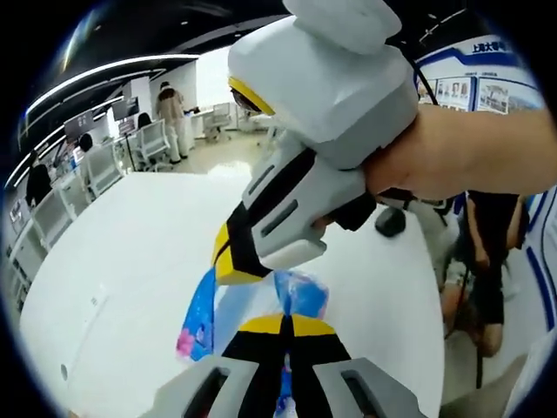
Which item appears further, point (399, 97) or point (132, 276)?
point (132, 276)

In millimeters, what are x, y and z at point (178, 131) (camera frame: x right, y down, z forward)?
(-1879, -1678, 2451)

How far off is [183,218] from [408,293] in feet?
1.552

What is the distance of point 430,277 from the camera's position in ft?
0.856

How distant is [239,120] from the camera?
363.5 cm

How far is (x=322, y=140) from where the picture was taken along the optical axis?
6.0 cm

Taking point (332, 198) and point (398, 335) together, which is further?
point (398, 335)

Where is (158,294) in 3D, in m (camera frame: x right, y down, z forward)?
(-0.205, 0.105, 0.228)

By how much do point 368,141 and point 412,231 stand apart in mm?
395

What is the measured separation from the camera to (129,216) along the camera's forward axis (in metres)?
0.376

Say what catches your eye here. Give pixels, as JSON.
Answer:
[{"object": "window", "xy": [209, 79]}]

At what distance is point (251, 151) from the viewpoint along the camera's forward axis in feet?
9.802

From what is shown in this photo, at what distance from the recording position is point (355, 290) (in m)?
0.253

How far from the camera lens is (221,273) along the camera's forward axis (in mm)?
115

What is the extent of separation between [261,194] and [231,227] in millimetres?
33

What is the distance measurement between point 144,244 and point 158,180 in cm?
34.5

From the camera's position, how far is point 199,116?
320.4cm

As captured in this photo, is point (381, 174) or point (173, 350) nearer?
point (381, 174)
